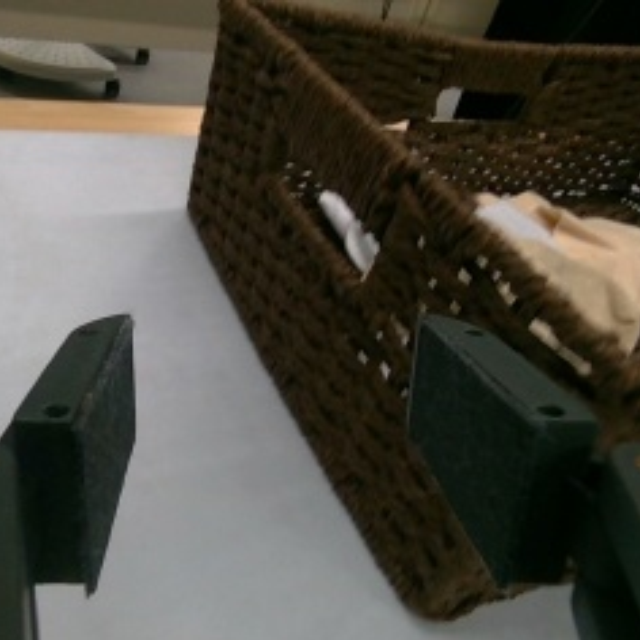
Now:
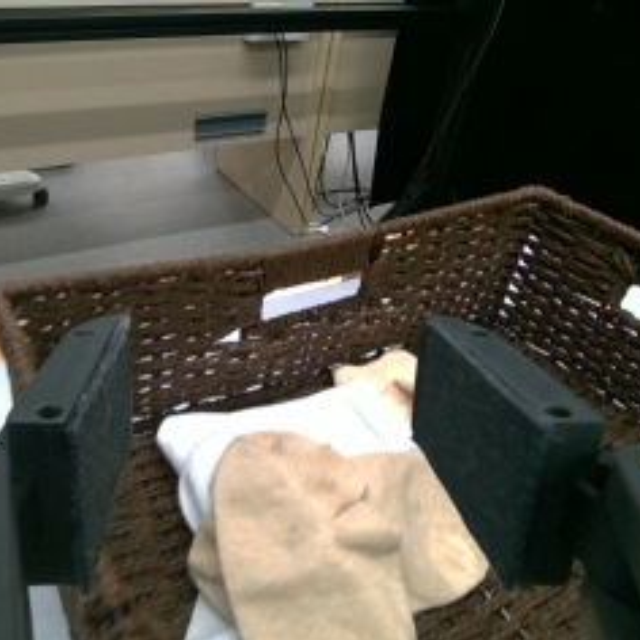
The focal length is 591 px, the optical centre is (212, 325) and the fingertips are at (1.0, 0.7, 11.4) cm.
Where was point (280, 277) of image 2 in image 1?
[462, 73]
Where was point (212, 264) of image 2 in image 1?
[412, 34]
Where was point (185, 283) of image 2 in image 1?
[382, 48]
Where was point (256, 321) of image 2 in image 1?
[426, 115]
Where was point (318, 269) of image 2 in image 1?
[496, 76]
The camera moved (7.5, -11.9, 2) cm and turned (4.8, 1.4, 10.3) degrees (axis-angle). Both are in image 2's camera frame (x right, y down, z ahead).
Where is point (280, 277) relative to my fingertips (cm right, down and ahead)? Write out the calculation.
Same point in image 1: (462, 73)
Lens distortion: small
Without the rotation = (462, 73) rotated by (-4.8, -1.4, -10.3) degrees = (395, 94)
Disparity in y = 94 - 277 = -183 px
Pixels from centre = 94 - 325 = -231 px
Depth = (focal length * move down - pixels from centre * move ahead) / disparity = (591 * (-11.9) - (-231) * 2) / (-183) = (-7032.9 - (-462)) / (-183) = -6570.9 / (-183) = 35.9 cm
Right of the camera = (x - centre x) * depth / focal length = (280 - 212) * 35.9 / 591 = 4.1 cm
Down from the camera = (y - centre y) * depth / focal length = (277 - 325) * 35.9 / 591 = -2.9 cm
From the fingertips = (right, down, depth) - fingertips = (4.1, -2.9, 35.9) - (1.0, 0.7, 11.4) = (3.1, -3.6, 24.5) cm
Between the fingers? no
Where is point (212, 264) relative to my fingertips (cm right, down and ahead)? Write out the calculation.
Same point in image 1: (412, 34)
Lens distortion: small
Without the rotation = (412, 34) rotated by (-4.8, -1.4, -10.3) degrees = (341, 67)
Disparity in y = 67 - 264 = -197 px
Pixels from centre = 67 - 325 = -258 px
Depth = (focal length * move down - pixels from centre * move ahead) / disparity = (591 * (-11.9) - (-258) * 2) / (-197) = (-7032.9 - (-516)) / (-197) = -6516.9 / (-197) = 33.1 cm
Right of the camera = (x - centre x) * depth / focal length = (212 - 212) * 33.1 / 591 = 0.0 cm
Down from the camera = (y - centre y) * depth / focal length = (264 - 325) * 33.1 / 591 = -3.4 cm
From the fingertips = (right, down, depth) - fingertips = (0.0, -3.4, 33.1) - (1.0, 0.7, 11.4) = (-1.0, -4.1, 21.7) cm
Between the fingers? no
